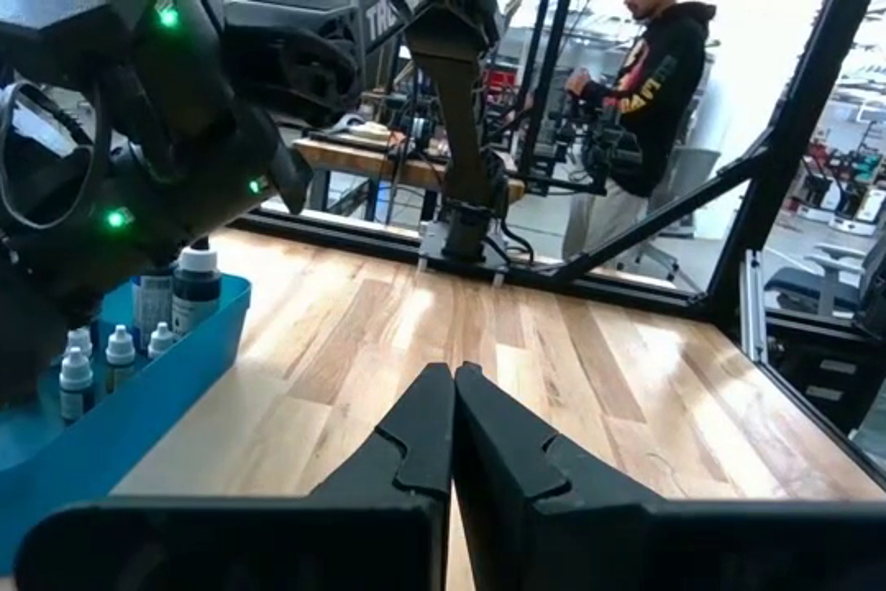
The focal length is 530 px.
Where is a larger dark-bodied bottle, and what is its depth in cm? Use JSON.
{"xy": [196, 283], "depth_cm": 41.2}
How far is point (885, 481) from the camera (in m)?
0.456
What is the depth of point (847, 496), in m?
0.425
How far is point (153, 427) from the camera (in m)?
0.340
